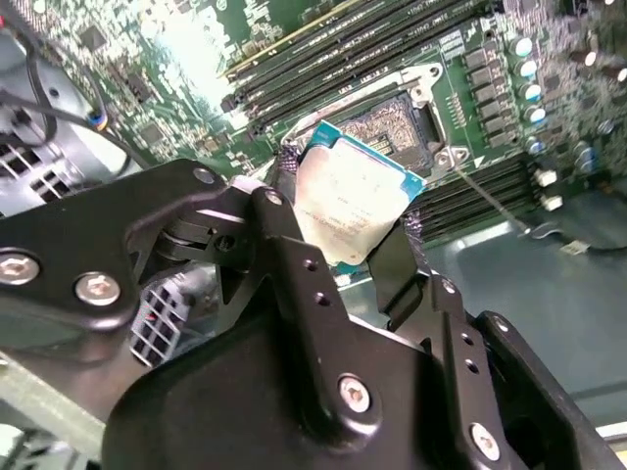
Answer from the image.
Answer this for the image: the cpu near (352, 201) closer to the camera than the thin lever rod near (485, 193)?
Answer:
Yes
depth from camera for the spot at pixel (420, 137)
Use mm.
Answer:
235 mm.
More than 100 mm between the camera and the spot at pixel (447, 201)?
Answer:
Yes
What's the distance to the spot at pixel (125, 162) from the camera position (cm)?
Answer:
25.9 cm from the camera.
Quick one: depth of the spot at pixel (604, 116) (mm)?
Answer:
The depth is 228 mm.
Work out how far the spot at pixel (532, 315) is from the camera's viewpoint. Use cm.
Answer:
Looks like 21.2 cm.
